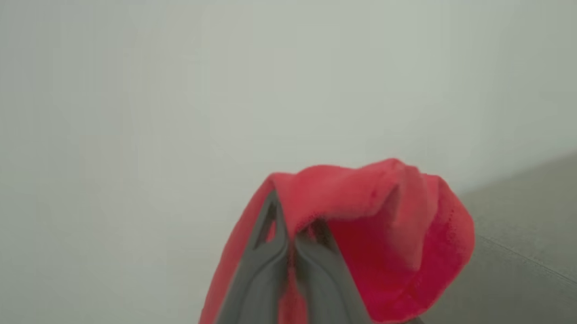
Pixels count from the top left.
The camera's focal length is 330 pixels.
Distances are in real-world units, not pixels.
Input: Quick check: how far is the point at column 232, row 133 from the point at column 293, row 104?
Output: roughly 10 cm
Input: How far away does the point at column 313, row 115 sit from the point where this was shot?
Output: roughly 50 cm
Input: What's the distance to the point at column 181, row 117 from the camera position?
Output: roughly 42 cm
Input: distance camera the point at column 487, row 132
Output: roughly 68 cm
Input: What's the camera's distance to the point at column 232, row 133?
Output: roughly 45 cm
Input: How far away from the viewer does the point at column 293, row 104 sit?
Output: roughly 48 cm
